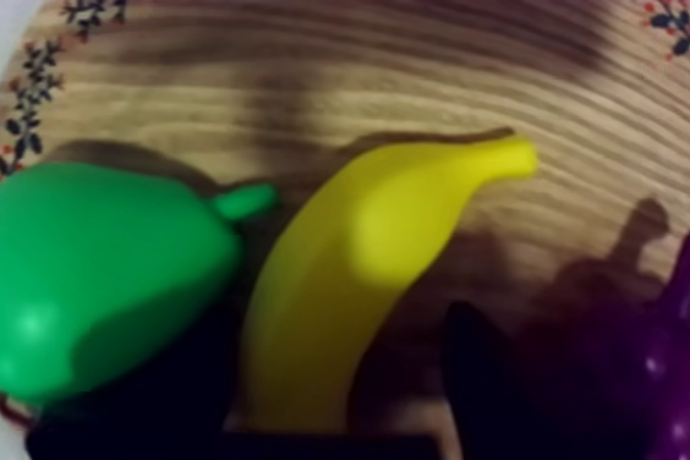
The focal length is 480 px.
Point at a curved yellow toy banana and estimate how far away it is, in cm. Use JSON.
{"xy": [363, 257], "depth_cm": 10.3}
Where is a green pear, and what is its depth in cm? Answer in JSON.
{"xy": [82, 281], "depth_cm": 9.0}
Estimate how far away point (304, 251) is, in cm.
10.5
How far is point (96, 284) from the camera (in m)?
0.092
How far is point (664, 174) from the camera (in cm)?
12.5
